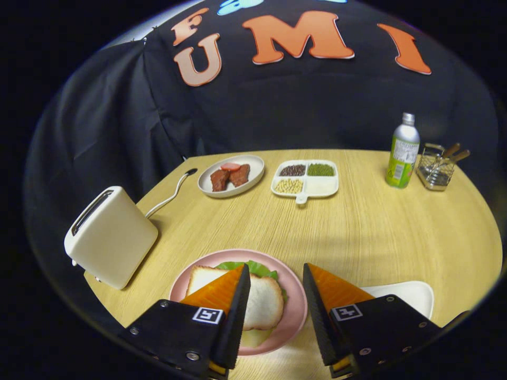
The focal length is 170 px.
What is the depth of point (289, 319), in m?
0.172
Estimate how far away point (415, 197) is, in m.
0.310
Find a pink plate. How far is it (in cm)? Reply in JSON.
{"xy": [292, 322], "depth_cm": 16.6}
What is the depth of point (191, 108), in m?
0.754
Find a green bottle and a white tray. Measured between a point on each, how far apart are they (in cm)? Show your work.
Green bottle: at (404, 149), depth ≈ 27.2 cm
White tray: at (320, 186), depth ≈ 39.3 cm
Gap in the image plane ≈ 18.3 cm
Depth gap = 39.3 - 27.2 = 12.1 cm
Distance = √(gap in the image plane² + depth gap²) = √(18.3² + 12.1²) = 21.9 cm
